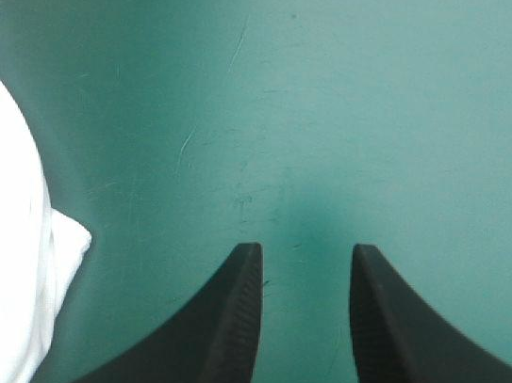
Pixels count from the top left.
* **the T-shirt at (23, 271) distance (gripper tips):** 25.9 cm
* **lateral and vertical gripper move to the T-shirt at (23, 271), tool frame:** left: 18.1 cm, then down: 10.5 cm
